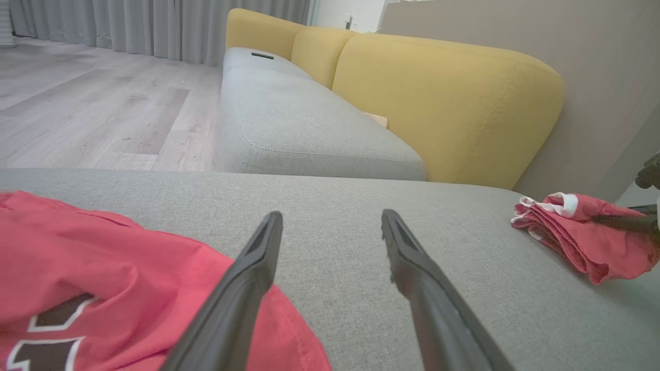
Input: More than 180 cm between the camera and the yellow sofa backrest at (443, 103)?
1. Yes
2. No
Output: 2. No
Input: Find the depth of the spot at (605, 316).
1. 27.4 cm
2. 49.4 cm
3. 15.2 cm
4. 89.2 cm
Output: 1. 27.4 cm
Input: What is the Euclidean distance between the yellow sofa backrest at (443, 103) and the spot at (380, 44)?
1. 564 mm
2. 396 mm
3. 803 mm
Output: 1. 564 mm
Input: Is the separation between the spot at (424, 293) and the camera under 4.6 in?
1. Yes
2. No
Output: 1. Yes
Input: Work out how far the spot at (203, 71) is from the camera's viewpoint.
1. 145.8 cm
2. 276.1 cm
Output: 2. 276.1 cm
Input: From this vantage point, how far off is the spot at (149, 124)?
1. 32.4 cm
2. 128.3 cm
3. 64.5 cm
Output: 2. 128.3 cm
